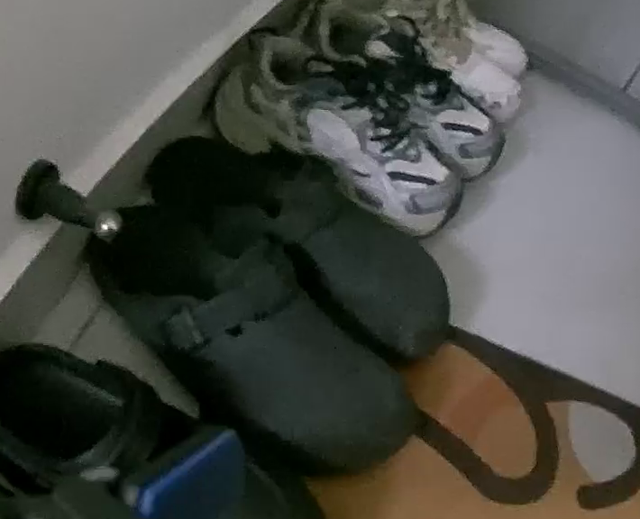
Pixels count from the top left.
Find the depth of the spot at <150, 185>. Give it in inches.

About 23.9 inches from the camera.

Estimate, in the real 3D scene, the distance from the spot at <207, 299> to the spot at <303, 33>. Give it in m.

Roughly 0.337 meters in a straight line.

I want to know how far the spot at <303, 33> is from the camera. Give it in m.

0.670 meters, roughly.

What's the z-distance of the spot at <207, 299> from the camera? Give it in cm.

Around 46.6 centimeters.

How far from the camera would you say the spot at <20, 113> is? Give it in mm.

Somewhere near 386 millimeters.

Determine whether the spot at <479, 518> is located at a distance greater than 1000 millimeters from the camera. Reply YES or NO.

NO.

